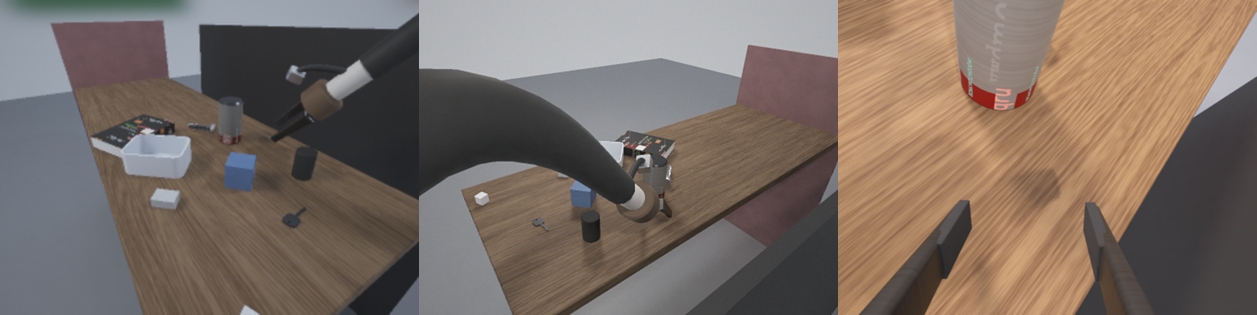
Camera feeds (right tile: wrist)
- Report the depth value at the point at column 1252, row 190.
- The camera is 0.485 m from the point at column 1252, row 190.
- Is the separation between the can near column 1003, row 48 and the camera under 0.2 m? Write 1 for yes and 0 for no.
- 1
